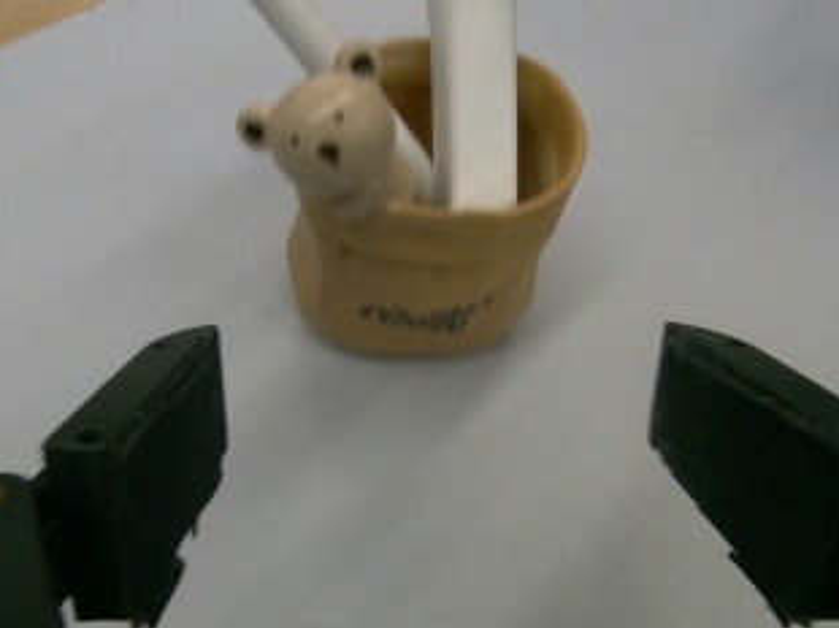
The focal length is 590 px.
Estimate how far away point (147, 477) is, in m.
0.07
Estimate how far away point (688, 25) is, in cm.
30.2
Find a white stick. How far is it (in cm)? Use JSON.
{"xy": [477, 101], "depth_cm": 14.8}
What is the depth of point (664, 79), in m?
0.28
